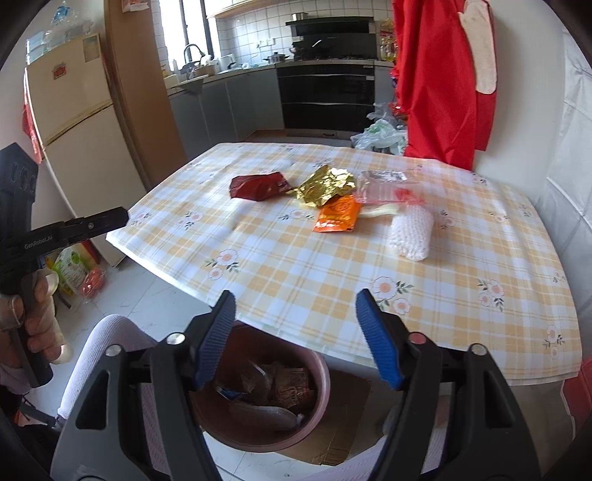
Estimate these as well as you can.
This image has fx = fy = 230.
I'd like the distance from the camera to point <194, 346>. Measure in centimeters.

~7.0 cm.

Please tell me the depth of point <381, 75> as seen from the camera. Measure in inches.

~55.4 in.

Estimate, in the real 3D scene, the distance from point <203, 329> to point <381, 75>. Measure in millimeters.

~2022 mm.

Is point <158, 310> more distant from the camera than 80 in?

Nope.

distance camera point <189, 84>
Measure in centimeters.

~120.6 cm.

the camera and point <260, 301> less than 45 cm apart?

Yep.

